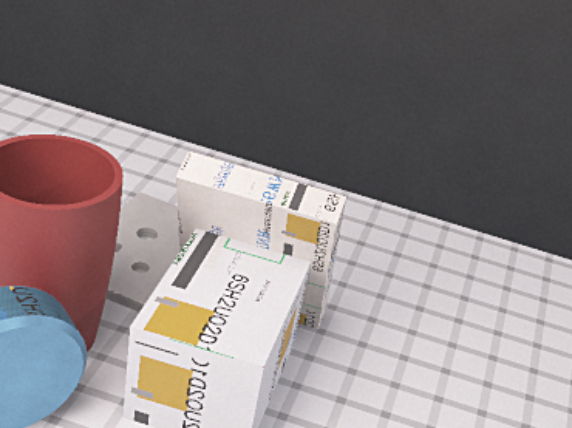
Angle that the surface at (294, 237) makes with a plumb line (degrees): 19°
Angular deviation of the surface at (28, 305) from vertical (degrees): 73°
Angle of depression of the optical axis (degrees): 33°
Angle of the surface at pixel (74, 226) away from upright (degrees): 1°
